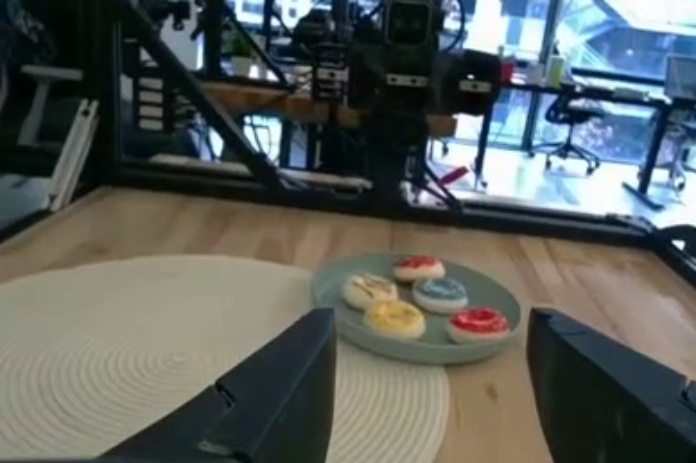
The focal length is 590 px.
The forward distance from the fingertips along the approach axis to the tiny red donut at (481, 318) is 32.7 centimetres.
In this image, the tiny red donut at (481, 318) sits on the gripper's right.
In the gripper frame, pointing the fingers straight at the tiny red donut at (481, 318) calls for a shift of 6.4 centimetres right and 16.8 centimetres down.
